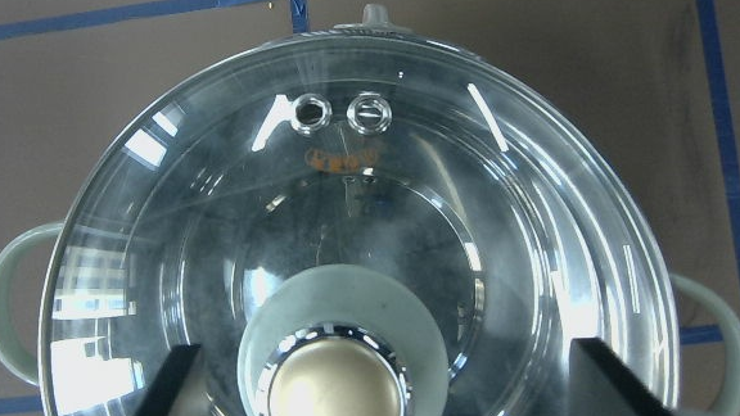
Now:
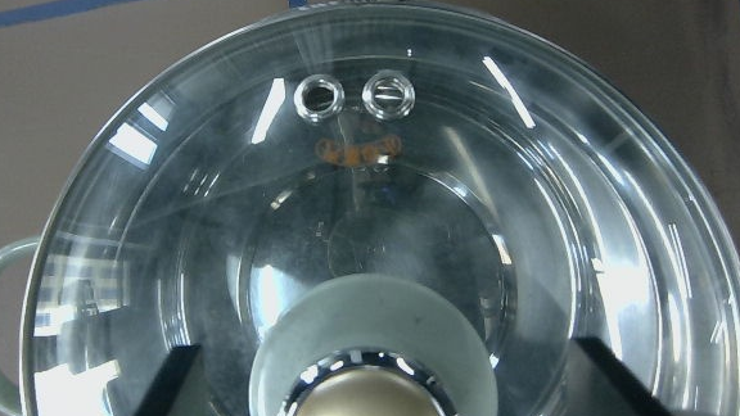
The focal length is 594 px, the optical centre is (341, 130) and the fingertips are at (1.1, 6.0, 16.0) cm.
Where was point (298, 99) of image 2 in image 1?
[293, 113]
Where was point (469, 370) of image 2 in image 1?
[426, 350]
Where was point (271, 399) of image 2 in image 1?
[256, 368]
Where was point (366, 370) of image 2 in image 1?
[337, 340]
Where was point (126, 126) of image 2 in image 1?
[141, 132]
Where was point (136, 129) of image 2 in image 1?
[150, 134]
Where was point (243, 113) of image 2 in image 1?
[245, 123]
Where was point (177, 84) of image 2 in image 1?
[189, 96]
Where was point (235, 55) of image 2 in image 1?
[242, 73]
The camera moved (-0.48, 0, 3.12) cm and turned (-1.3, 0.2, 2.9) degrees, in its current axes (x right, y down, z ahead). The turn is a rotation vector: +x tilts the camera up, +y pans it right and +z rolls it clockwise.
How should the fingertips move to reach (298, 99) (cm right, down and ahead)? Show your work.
Match in image 1: (293, 113)
Lens distortion: small
Corrected for the turn = (293, 113) rotated by (1.3, -0.2, -2.9) degrees = (290, 102)
Shift in x = 290 − 298 = -8 px, too small to triangulate
Depth ≈ 21.8 cm
Right of the camera = (x − centre x) × depth ÷ focal length = (298 − 341) × 21.8 ÷ 594 = -1.6 cm
Down from the camera = (y − centre y) × depth ÷ focal length = (99 − 130) × 21.8 ÷ 594 = -1.1 cm
From the fingertips = (right, down, depth) − fingertips = (-1.6, -1.1, 21.8) − (1.1, 6.0, 16.0) = (-2.7, -7.1, 5.8) cm
If I closed now, would that point be between the fingertips? no
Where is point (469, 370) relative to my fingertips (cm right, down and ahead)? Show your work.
Match in image 1: (426, 350)
Lens distortion: small
Corrected for the turn = (426, 350) rotated by (1.3, -0.2, -2.9) degrees = (434, 330)
Shift in y = 330 − 370 = -40 px
Pixels from centre = 330 − 130 = 200 px
Depth = (focal length × move down − pixels from centre × move ahead) ÷ shift = (594 × 0 − 200 × 3.12) ÷ (-40) = (0 − 624) ÷ (-40) = -624 ÷ (-40) = 15.6 cm
Right of the camera = (x − centre x) × depth ÷ focal length = (469 − 341) × 15.6 ÷ 594 = 3.4 cm
Down from the camera = (y − centre y) × depth ÷ focal length = (370 − 130) × 15.6 ÷ 594 = 6.3 cm
From the fingertips = (right, down, depth) − fingertips = (3.4, 6.3, 15.6) − (1.1, 6.0, 16.0) = (2.3, 0.3, -0.4) cm
If I closed now, would that point be between the fingertips? maybe
